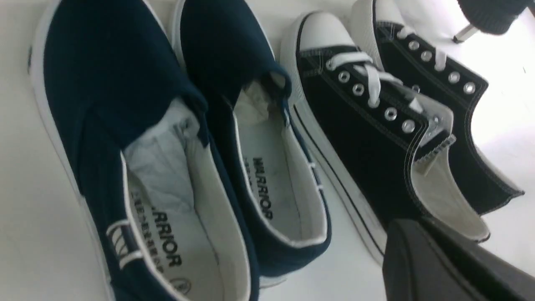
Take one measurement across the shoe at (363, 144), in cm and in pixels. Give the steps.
Physical span ~ 11.5 cm
Opposite edges: (323, 168), (436, 101)
Span in pixels = sqrt((436 - 323)**2 + (168 - 101)**2) = 131 px
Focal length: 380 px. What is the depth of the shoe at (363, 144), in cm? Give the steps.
Distance = focal length * physical span / span in pixels = 380 * 11.5 / 131 = 33.4 cm
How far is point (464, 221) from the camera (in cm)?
31.2
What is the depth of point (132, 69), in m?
0.23
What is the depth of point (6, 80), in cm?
25.6
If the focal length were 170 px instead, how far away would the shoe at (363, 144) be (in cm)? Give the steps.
Distance = focal length * physical span / span in pixels = 170 * 11.5 / 131 = 14.9 cm
